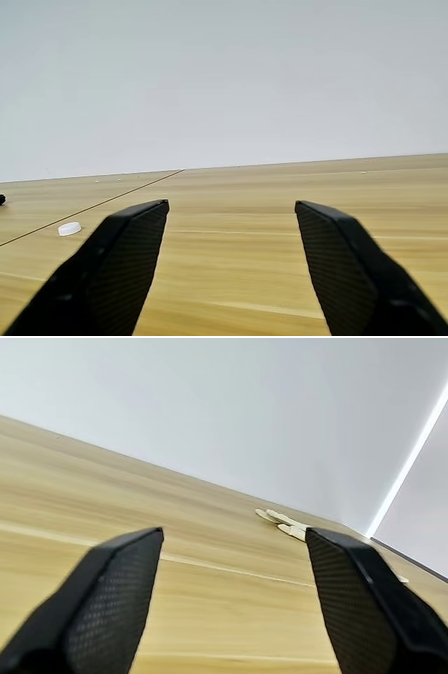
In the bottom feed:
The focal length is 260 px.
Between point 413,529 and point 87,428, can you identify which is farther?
point 413,529

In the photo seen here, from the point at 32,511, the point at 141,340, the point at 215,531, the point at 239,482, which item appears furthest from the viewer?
the point at 239,482

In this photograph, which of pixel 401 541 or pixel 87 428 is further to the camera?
pixel 401 541

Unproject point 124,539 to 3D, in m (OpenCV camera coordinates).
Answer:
(-0.030, 0.010, 0.075)

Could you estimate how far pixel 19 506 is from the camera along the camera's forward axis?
242 millimetres

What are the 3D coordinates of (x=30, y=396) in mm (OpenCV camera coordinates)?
(-373, -210, 486)

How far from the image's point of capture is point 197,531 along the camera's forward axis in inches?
13.89

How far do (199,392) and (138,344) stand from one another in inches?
5.85

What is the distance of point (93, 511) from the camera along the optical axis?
290mm

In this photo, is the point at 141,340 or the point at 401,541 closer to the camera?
the point at 141,340

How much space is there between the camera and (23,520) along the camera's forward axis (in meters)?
0.221

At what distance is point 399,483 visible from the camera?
2.803 ft

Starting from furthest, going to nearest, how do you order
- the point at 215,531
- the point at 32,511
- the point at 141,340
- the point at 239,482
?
1. the point at 239,482
2. the point at 141,340
3. the point at 215,531
4. the point at 32,511

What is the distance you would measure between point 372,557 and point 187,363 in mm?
588

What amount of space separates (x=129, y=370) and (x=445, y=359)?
87.2 cm

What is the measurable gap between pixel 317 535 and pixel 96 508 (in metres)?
0.279

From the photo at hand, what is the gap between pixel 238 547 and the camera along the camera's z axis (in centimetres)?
35.3

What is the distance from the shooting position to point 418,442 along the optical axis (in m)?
0.827

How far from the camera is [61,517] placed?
251mm

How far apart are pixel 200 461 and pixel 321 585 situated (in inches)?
22.71

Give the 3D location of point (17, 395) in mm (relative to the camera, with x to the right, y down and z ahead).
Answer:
(-394, -211, 478)

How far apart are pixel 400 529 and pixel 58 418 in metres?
0.973

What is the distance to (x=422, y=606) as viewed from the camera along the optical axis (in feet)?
0.195
